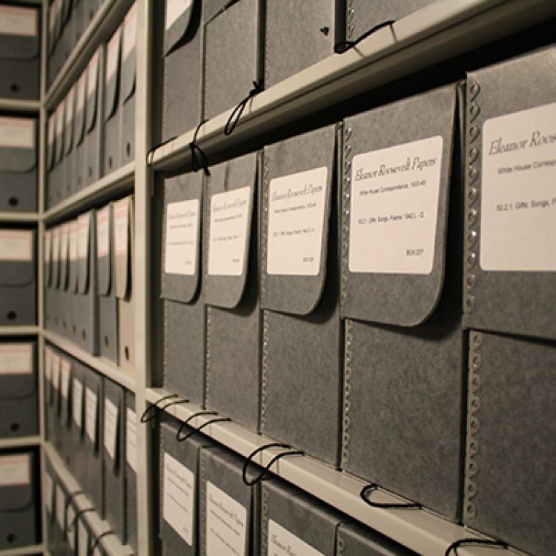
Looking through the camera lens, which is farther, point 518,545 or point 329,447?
point 329,447

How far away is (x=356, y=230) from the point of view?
0.60 m

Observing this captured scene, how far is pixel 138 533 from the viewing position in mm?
1187

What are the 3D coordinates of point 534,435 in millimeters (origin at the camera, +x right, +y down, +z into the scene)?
(196, 120, 439)

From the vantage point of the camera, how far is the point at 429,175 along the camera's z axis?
1.70 feet

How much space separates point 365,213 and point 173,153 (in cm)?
52

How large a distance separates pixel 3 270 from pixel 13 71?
73 cm

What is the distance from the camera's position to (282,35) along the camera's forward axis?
2.37 ft

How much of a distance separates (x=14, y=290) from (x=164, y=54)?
1370 mm

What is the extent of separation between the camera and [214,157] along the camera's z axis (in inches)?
40.6

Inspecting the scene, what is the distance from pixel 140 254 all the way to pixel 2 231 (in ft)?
3.94

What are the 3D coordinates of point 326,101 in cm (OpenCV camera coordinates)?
(6, -22, 72)

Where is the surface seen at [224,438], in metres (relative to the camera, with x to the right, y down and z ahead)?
(-0.08, 0.23, 0.83)

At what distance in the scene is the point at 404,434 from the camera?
0.56m

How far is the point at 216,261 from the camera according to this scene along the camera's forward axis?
88 cm

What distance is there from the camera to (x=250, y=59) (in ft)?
2.57

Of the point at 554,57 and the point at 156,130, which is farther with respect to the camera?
the point at 156,130

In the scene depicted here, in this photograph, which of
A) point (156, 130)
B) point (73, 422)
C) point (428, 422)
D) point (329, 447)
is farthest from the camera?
point (73, 422)

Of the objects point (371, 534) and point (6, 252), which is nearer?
point (371, 534)

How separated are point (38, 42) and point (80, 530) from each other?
5.52 ft

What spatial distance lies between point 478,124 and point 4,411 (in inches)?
82.0

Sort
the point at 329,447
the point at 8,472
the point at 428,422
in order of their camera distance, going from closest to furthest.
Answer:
the point at 428,422 → the point at 329,447 → the point at 8,472

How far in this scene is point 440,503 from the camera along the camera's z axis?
1.72ft
